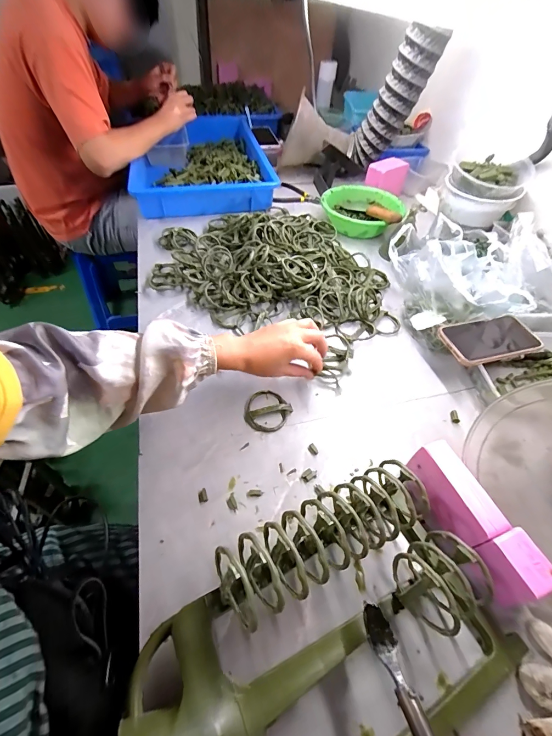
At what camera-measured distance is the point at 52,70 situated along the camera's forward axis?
0.72m

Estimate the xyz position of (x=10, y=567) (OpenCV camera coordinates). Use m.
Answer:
(-0.334, 0.251, 0.401)

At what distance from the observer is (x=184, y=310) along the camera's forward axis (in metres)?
0.62

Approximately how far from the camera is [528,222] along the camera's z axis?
2.095ft

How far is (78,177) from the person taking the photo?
969 millimetres

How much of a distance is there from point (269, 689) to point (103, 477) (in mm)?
1052

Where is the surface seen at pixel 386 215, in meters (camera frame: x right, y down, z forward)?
(0.249, -0.349, 0.757)

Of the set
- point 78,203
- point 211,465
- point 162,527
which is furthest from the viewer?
point 78,203

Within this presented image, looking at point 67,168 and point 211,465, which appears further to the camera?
point 67,168

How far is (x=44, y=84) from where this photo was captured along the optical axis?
0.76 meters

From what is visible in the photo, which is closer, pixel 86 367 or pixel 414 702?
pixel 414 702

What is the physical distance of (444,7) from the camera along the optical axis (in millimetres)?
837

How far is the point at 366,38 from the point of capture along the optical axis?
1.21m

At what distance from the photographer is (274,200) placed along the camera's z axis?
0.91 meters

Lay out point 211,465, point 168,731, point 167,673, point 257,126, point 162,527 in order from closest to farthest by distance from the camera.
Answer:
point 168,731
point 167,673
point 162,527
point 211,465
point 257,126

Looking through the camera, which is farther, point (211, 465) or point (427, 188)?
point (427, 188)

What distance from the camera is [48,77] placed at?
0.75 meters

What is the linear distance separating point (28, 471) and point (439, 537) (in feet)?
3.14

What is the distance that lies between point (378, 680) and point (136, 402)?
0.37m

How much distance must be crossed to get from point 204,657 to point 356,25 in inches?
69.49

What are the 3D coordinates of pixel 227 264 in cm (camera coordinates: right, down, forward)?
(-10.7, -22.4, 69.9)

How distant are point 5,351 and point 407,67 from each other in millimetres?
1058

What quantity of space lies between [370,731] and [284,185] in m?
1.12
